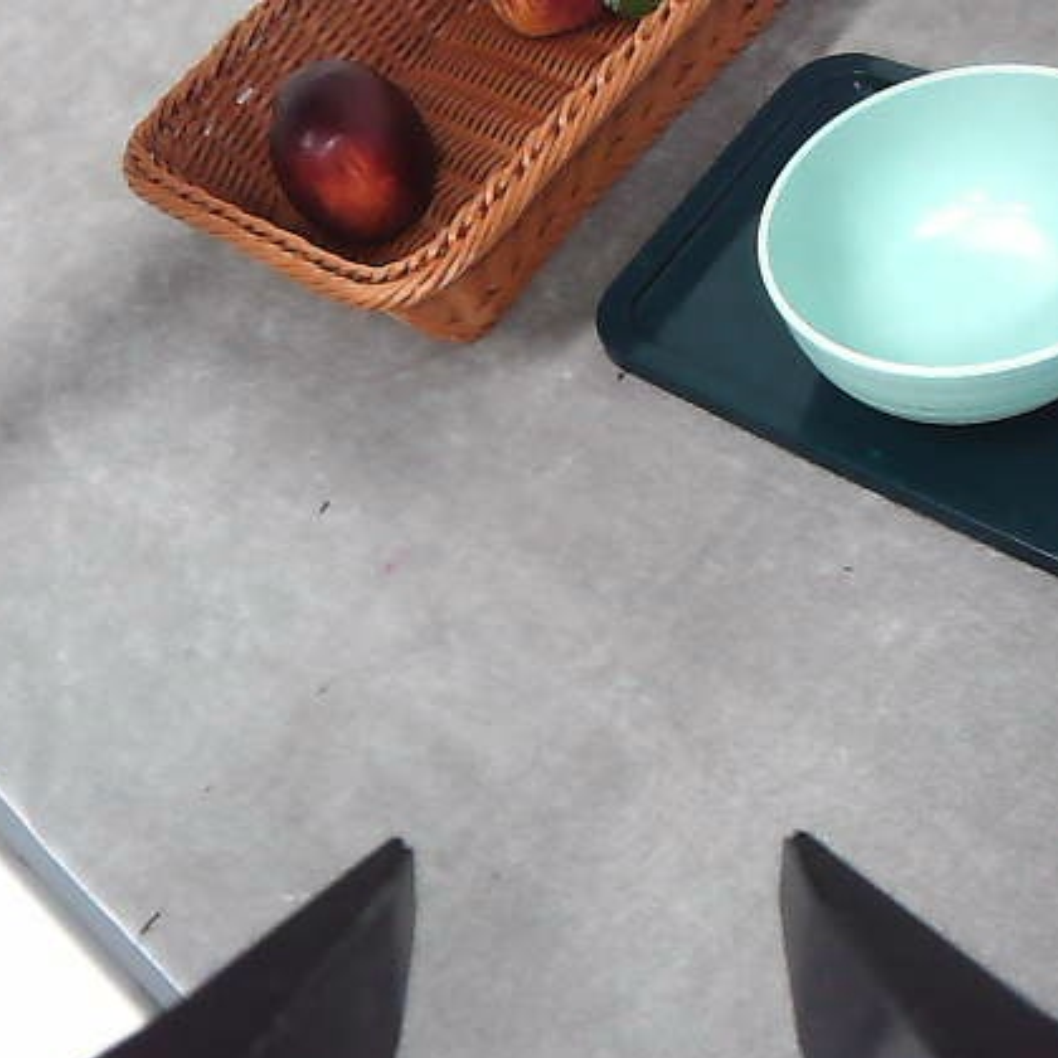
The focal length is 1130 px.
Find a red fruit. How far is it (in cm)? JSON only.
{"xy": [351, 139], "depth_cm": 43.5}
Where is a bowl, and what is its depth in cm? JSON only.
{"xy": [971, 238], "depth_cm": 38.7}
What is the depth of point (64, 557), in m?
0.46
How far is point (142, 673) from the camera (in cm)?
41.6
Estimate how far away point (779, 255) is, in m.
0.35
